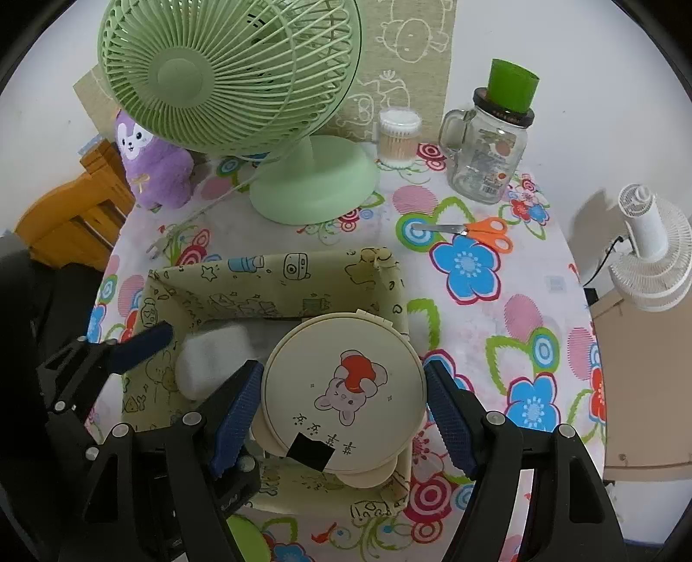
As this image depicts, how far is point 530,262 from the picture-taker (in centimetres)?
26.0

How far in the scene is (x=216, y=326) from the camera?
0.239m

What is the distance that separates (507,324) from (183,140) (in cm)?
34.1

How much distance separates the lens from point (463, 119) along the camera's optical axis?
0.235m

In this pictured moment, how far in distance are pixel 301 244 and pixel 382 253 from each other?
14.9 cm

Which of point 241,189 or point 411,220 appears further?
point 241,189

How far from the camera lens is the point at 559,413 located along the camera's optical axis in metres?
0.186

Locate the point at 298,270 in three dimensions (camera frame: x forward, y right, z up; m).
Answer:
(0.168, -0.029, 0.016)

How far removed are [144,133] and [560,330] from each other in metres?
0.572

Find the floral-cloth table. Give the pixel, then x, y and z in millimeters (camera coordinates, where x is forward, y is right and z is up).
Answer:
(497, 311), at (239, 156, -16)

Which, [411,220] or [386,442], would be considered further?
[411,220]

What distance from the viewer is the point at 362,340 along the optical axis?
4.47 inches

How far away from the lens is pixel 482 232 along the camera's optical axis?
0.280 m

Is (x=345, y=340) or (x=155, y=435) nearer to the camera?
(x=155, y=435)

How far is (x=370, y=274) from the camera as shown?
0.568 ft

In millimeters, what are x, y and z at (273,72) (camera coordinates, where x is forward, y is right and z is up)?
(108, -40, 127)

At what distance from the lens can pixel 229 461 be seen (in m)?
0.067

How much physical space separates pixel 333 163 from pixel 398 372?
0.286 m
